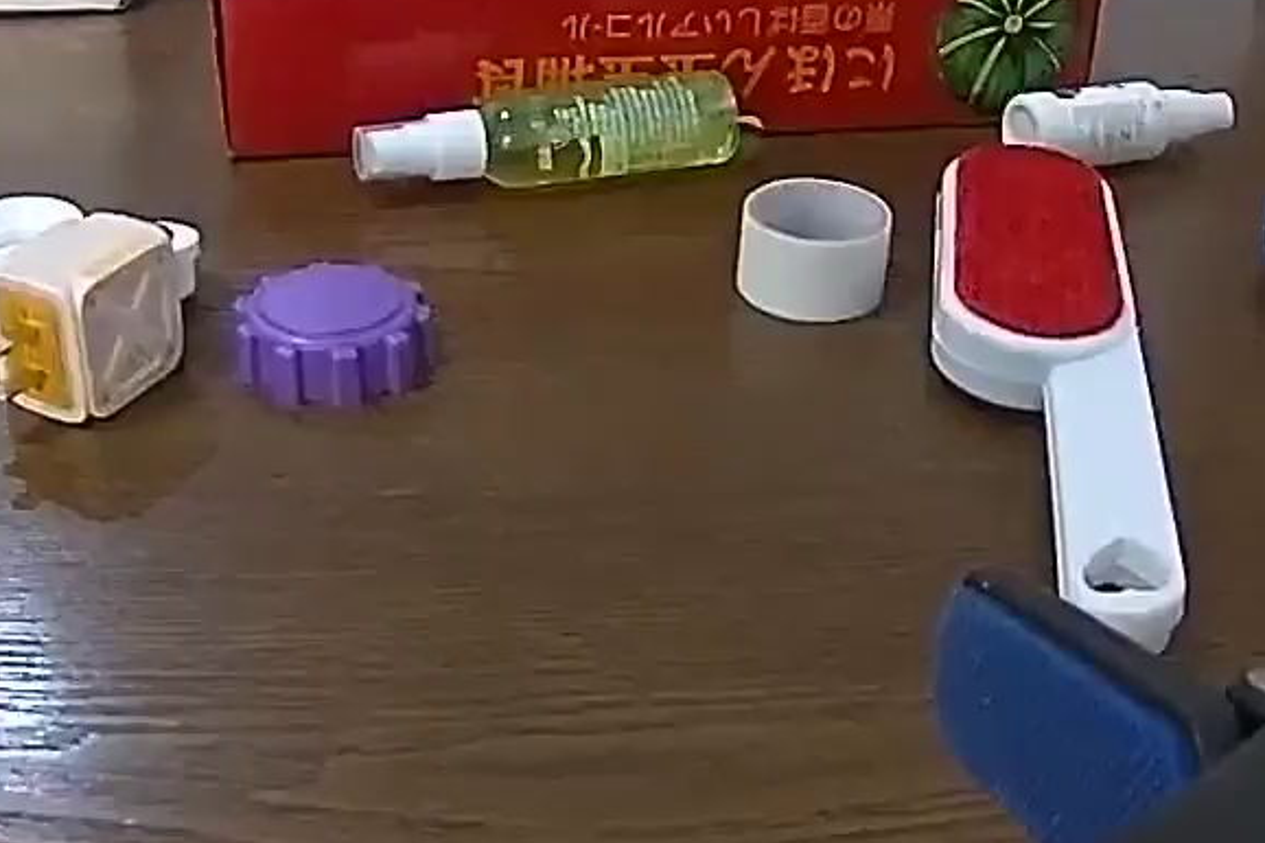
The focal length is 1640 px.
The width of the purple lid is 51 mm.
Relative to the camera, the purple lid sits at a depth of 427 mm.
